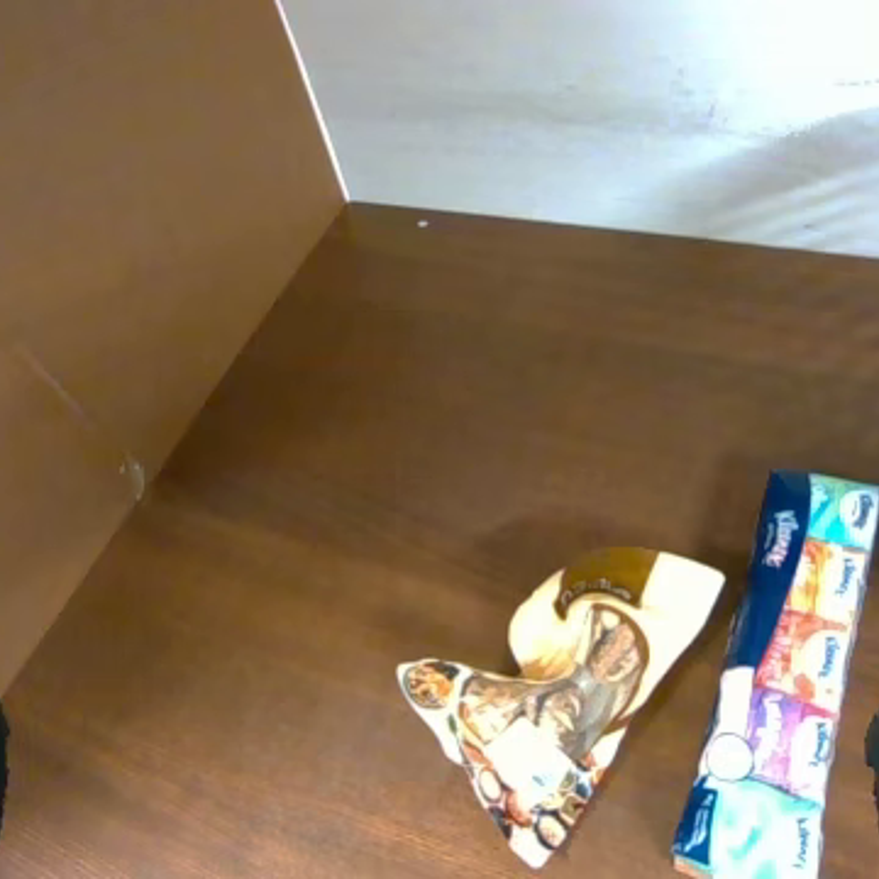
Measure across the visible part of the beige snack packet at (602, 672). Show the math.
Actual size ≈ 19.7 cm
Edges: (465, 769), (716, 592)
Size in pixels = √((716 − 465)² + (769 − 592)²) = 307 px
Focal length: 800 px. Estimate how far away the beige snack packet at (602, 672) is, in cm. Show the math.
Depth = focal length × actual size / size in pixels = 800 × 19.7 / 307 = 51.3 cm
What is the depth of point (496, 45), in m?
0.706
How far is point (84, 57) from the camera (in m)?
0.581
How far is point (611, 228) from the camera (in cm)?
81.7
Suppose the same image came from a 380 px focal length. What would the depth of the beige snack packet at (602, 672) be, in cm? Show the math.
Depth = focal length × actual size / size in pixels = 380 × 19.7 / 307 = 24.4 cm
